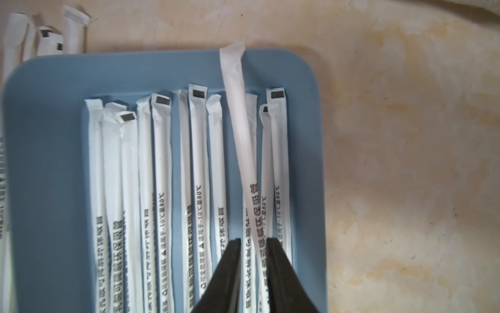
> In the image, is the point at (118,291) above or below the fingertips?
The point at (118,291) appears below the fingertips in the image.
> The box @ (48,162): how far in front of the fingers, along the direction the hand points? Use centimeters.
Roughly 4.1 centimeters.
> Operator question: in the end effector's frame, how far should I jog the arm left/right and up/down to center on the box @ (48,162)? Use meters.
Move 0.140 meters left and 0.030 meters up.
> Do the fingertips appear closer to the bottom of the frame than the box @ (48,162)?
Yes.
